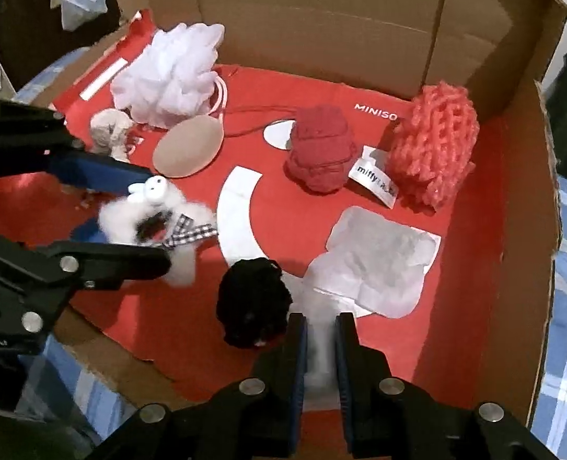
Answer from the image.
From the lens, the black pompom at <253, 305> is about 13.1 cm away.
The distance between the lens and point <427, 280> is 16.2 cm.
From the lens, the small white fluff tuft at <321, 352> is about 11.0 cm away.
